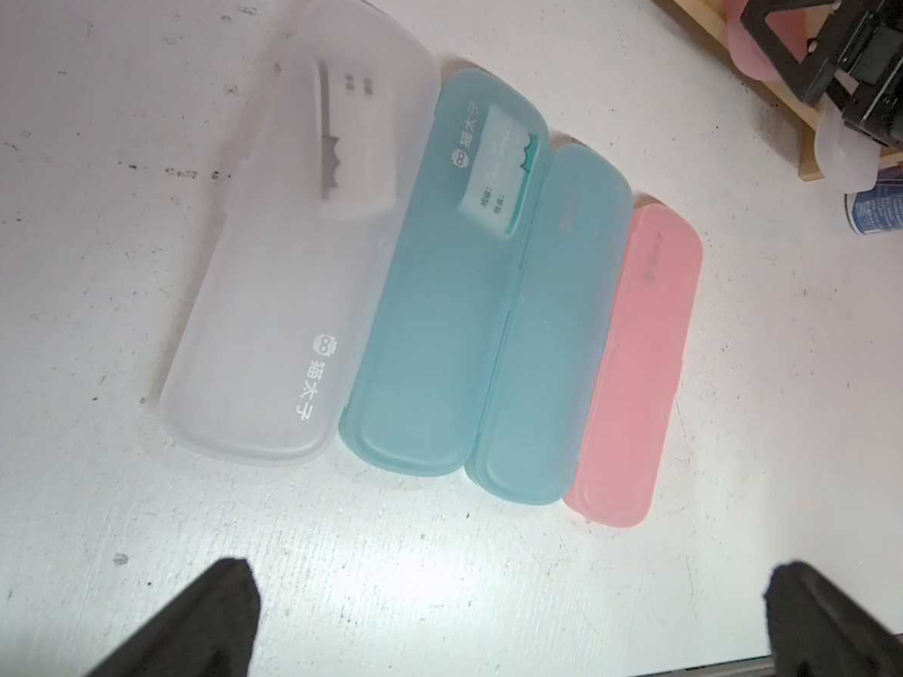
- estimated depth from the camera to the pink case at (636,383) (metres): 0.373
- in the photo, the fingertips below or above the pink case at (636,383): below
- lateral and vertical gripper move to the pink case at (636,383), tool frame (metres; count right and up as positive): (0.082, -0.130)
